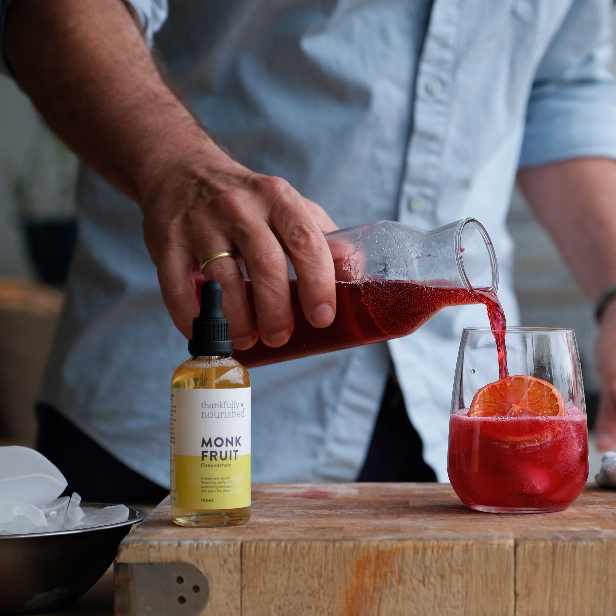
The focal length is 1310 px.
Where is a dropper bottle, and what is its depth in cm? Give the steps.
Location: (211, 425)
Endpoints: (209, 524), (211, 280)
Size in the image = √((211 − 209)² + (524 − 280)²) = 244 px
True size ≈ 13.7 cm
Depth = focal length × true size / size in the image = 1310 × 13.7 / 244 = 73.6 cm
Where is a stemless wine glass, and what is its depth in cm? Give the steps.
Location: (519, 422)
Endpoints: (517, 512), (519, 327)
Size in the image = √((519 − 517)² + (512 − 327)²) = 185 px
True size ≈ 11.2 cm
Depth = focal length × true size / size in the image = 1310 × 11.2 / 185 = 79.3 cm
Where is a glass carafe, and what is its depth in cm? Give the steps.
Location: (389, 285)
Endpoints: (234, 353), (489, 242)
Size in the image = √((489 − 234)² + (353 − 242)²) = 278 px
True size ≈ 17.2 cm
Depth = focal length × true size / size in the image = 1310 × 17.2 / 278 = 81.1 cm
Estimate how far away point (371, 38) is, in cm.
105.3
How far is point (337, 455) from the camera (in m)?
1.069
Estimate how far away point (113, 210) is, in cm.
107.9
